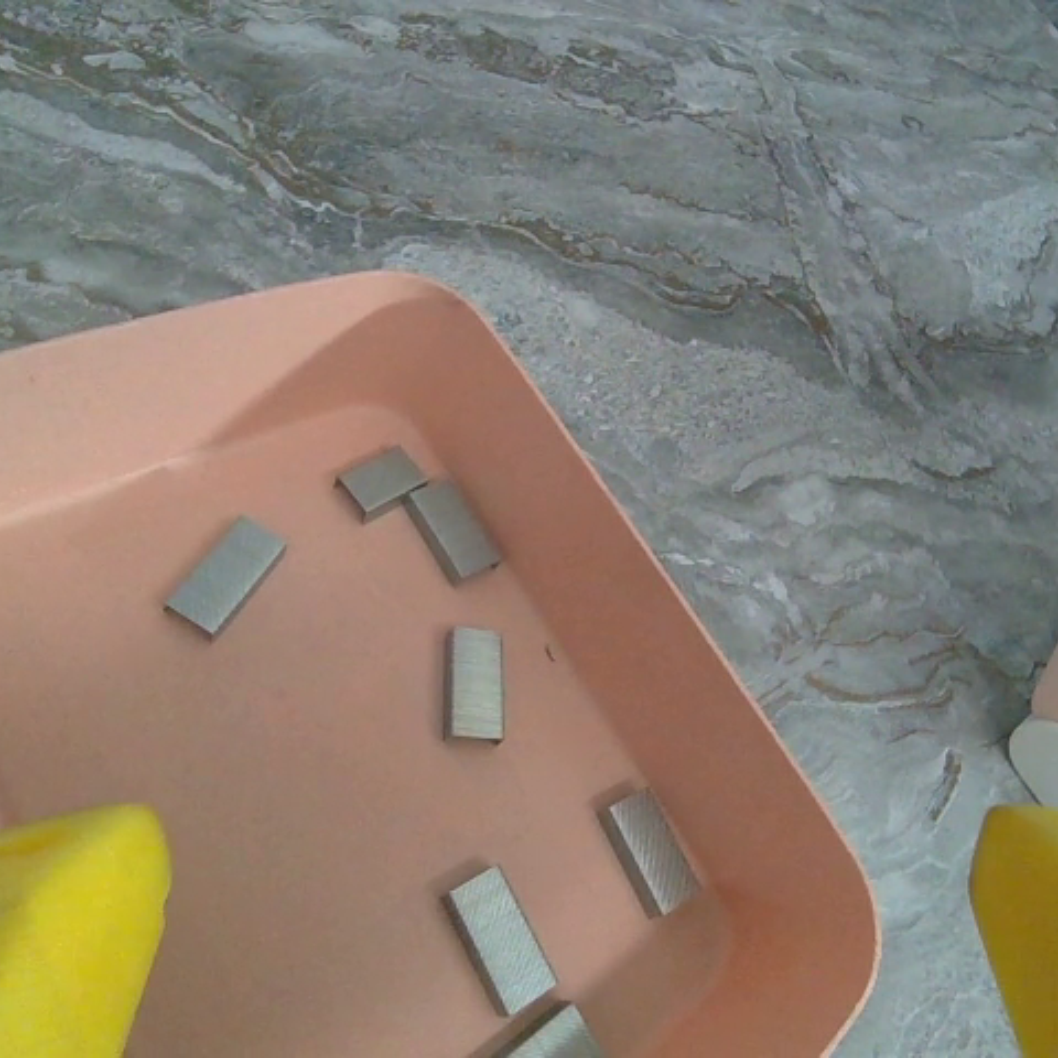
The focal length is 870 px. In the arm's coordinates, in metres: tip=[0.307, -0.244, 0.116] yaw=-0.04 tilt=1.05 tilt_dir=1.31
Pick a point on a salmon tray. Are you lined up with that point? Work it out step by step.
Salmon tray: pixel (724, 706)
Going straight down, the gripper lands at: (393, 953)
Error right in the image ≈ 0.057 m
Error up in the image ≈ 0.045 m
Image right, in the arm's axes = (cos(yaw), sin(yaw)) = (cos(-0.04), sin(-0.04)) = (0.999, -0.040)
Image up, in the arm's axes = (-sin(yaw), cos(yaw)) = (0.040, 0.999)
Move = error right * image right + error up * image up = 0.057 * (0.999, -0.040) + 0.045 * (0.040, 0.999) = (0.059, 0.043) m
Goal = tip + move = (0.307, -0.244) + (0.059, 0.043) = (0.366, -0.201) m
Distance to move = sqrt(0.059^2 + 0.043^2) = 0.073 m
Lined up (within 0.02 m)? 0.073 >= 0.02, so no
